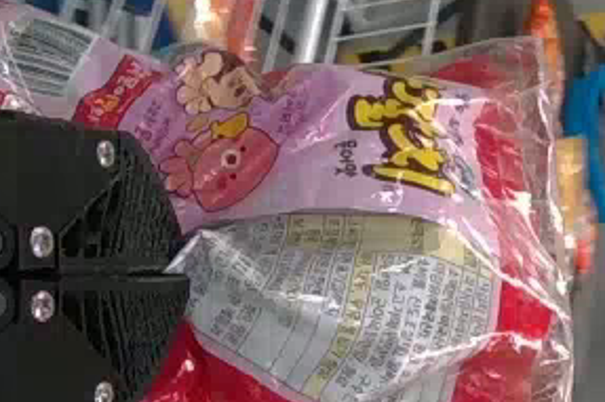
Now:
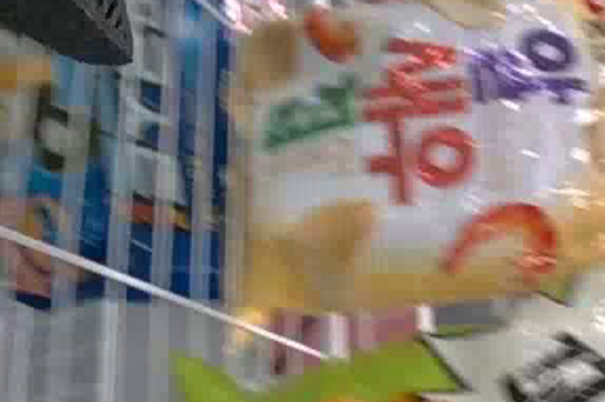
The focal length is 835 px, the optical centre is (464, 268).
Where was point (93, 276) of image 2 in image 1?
hidden
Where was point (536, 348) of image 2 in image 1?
out of view
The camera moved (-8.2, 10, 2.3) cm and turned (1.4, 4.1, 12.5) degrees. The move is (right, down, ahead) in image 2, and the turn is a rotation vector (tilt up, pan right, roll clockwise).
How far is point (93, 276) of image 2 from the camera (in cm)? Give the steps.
In image 1: hidden, so can't triangulate
Estimated depth ≈ 40.4 cm
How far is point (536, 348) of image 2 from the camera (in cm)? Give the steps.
In image 1: out of view, so can't triangulate
Estimated depth ≈ 33.2 cm
